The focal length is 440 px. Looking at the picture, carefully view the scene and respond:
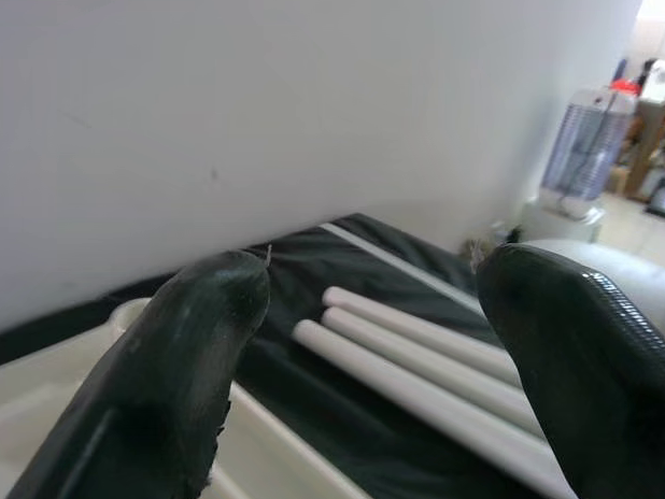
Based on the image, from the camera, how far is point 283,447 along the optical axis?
30.6 centimetres

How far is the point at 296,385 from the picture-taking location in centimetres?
38.2

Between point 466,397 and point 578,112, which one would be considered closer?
point 466,397

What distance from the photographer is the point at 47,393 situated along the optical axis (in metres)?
0.33

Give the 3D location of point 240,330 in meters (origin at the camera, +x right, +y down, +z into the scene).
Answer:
(-0.018, 0.016, 0.087)

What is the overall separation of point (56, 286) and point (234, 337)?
0.46 m

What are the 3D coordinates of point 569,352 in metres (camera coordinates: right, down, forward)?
(0.039, 0.017, 0.071)

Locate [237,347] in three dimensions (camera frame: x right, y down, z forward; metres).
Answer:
(-0.018, 0.019, 0.086)

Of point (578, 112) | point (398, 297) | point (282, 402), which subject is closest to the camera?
point (282, 402)

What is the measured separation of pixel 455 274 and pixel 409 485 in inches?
13.90

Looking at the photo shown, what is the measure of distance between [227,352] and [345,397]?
1.037ft

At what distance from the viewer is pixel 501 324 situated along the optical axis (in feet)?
0.30

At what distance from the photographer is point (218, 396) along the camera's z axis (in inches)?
3.01

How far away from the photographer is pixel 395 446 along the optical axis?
0.33 meters

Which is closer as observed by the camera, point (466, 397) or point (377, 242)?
point (466, 397)

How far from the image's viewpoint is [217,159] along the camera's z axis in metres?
0.54

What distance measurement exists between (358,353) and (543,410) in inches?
13.20

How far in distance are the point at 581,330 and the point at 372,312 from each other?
401 mm

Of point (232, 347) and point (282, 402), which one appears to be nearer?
point (232, 347)

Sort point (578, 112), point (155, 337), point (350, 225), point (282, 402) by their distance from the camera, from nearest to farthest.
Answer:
point (155, 337) → point (282, 402) → point (350, 225) → point (578, 112)

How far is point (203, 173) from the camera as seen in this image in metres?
0.53

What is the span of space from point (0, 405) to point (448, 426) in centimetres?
33.1

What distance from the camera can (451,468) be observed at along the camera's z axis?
31.8cm
